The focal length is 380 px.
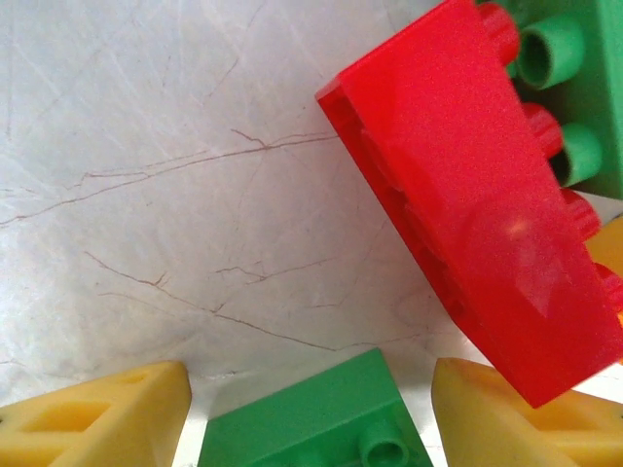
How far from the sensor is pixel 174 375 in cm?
8.5

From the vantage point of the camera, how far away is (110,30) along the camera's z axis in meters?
0.072

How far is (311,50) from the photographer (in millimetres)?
75

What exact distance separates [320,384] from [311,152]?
55 millimetres

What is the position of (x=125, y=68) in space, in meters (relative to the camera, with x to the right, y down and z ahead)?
(-0.035, -0.032, 0.074)

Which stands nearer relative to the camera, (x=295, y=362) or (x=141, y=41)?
(x=141, y=41)

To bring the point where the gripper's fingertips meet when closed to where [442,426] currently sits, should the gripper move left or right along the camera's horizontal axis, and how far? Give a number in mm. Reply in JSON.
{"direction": "right", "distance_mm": 30}

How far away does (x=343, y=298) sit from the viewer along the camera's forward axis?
0.091 metres

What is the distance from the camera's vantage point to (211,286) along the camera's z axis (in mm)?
87

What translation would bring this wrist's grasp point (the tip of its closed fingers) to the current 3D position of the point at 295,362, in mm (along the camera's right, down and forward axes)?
(-3, -4, 2)

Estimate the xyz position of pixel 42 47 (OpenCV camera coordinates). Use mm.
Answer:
(-50, -36, 72)

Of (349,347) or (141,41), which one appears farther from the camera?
(349,347)

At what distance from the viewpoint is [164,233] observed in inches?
3.28

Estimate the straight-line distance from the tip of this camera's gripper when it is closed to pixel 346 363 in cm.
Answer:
1.0

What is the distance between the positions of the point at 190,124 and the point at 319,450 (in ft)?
0.241

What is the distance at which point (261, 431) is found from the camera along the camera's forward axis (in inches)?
3.41

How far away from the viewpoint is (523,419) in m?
0.063

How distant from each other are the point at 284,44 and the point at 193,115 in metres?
0.023

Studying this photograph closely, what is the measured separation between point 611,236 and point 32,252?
0.425 ft

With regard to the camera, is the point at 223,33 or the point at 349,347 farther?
the point at 349,347

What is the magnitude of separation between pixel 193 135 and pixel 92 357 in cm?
5.8

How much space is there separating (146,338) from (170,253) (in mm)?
22

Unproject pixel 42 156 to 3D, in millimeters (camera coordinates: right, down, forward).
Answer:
(-54, -16, 77)

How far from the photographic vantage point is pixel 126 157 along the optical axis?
7.8 cm
